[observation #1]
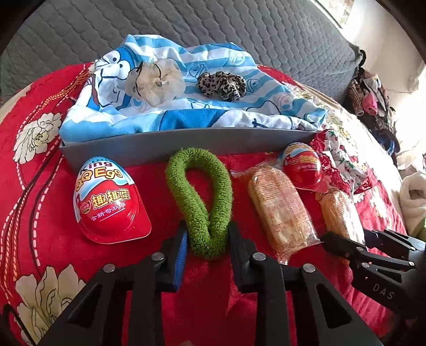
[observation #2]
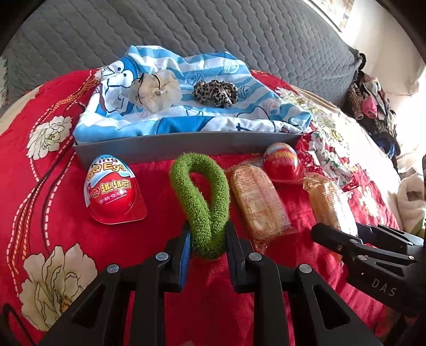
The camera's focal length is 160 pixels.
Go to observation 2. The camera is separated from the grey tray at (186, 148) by 17cm.
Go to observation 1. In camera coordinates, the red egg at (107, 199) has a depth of 8cm.
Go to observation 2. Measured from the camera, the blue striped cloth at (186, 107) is 23cm away.
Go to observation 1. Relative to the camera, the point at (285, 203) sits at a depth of 12cm.
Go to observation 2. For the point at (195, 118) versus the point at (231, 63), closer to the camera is the point at (195, 118).
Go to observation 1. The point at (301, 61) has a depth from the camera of 56cm.
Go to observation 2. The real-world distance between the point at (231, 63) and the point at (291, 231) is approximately 32cm.
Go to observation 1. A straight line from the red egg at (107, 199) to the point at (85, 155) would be 6cm long.
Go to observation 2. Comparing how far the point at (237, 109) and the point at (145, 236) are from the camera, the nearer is the point at (145, 236).
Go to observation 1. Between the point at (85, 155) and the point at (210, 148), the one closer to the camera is the point at (85, 155).
